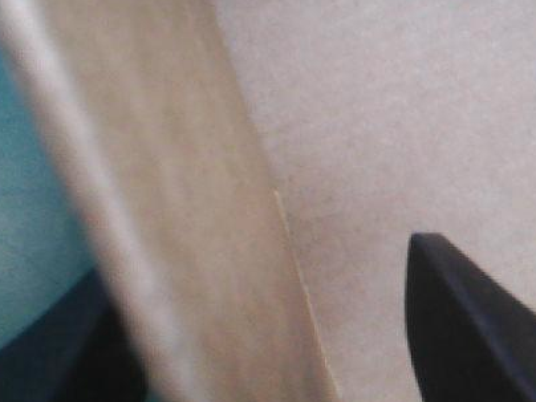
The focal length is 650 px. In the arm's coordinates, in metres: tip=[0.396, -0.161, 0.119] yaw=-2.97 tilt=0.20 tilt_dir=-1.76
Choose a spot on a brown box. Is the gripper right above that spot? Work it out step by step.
Brown box: at (300, 45)
Where the gripper would land: (270, 230)
Error right in the image: about 0.007 m
Error up in the image: about 0.042 m
Image right, in the arm's axes = (cos(yaw), sin(yaw)) = (cos(-2.97), sin(-2.97)) = (-0.985, -0.171)
Image up, in the arm's axes = (-sin(yaw), cos(yaw)) = (0.171, -0.985)
Move = error right * image right + error up * image up = 0.007 * (-0.985, -0.171) + 0.042 * (0.171, -0.985) = (0.000, -0.043) m
New position = tip + move = (0.396, -0.161) + (0.000, -0.043) = (0.396, -0.204) m
Length of the move = sqrt(0.000^2 + (-0.043)^2) = 0.043 m
Lined up (within 0.02 m)? 0.043 >= 0.02, so no
